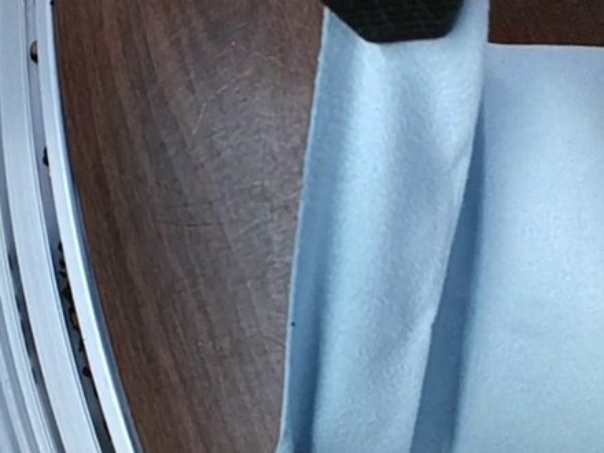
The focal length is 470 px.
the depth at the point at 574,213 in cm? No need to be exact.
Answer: It's roughly 10 centimeters from the lens.
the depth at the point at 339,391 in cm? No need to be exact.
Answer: It's roughly 9 centimeters from the lens.
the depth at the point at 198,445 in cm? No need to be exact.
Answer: It's roughly 13 centimeters from the lens.
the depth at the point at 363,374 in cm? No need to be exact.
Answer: It's roughly 9 centimeters from the lens.
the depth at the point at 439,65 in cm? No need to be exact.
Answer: It's roughly 8 centimeters from the lens.
